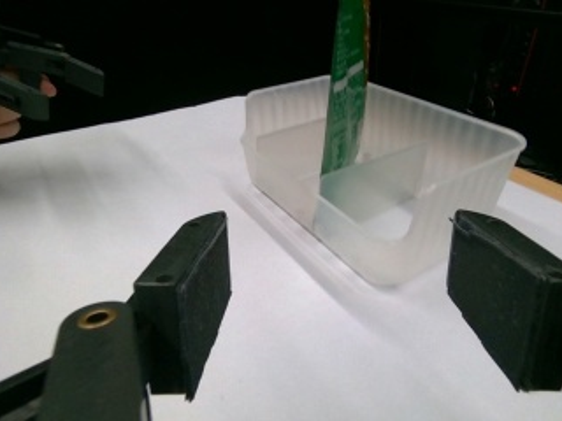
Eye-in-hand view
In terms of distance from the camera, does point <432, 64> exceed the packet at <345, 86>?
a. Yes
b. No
a.
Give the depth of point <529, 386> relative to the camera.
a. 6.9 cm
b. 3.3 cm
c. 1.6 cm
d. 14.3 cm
a.
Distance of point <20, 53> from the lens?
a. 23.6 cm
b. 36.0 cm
b.
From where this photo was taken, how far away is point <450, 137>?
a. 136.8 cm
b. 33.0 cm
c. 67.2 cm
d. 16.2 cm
b.
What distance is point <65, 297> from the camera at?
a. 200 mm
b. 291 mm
b.
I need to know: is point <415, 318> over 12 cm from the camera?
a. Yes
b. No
a.
